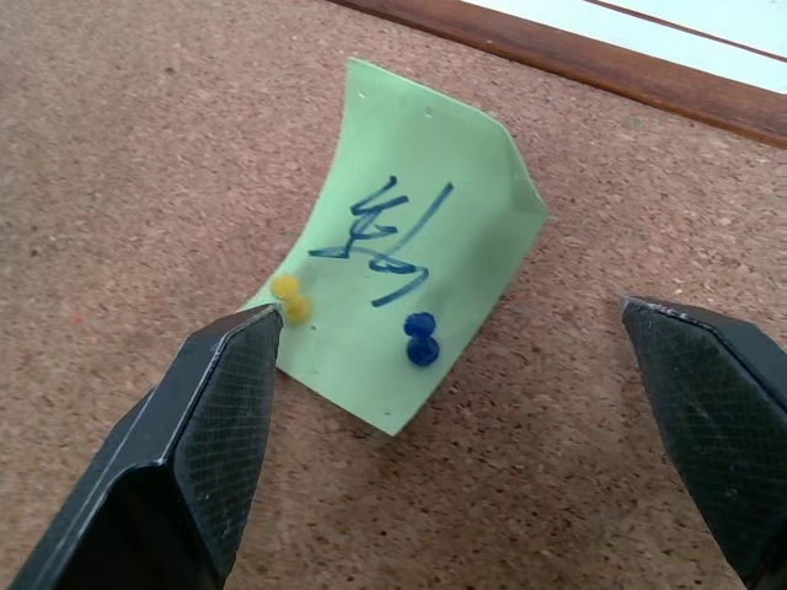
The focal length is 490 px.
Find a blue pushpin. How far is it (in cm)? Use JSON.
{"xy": [418, 343], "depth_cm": 10.9}
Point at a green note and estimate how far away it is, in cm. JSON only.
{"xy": [413, 264], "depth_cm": 12.1}
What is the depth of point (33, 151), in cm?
15.4
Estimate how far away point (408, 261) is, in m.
0.121
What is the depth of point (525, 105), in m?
0.146
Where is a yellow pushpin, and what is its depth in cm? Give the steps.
Location: (289, 298)
Edges: (279, 277), (304, 322)
Apparent size = √((304 − 279)² + (322 − 277)²) = 51 px
True size ≈ 1.2 cm
Distance from the camera = focal length × true size ÷ apparent size = 490 × 1.2 ÷ 51 = 11.5 cm
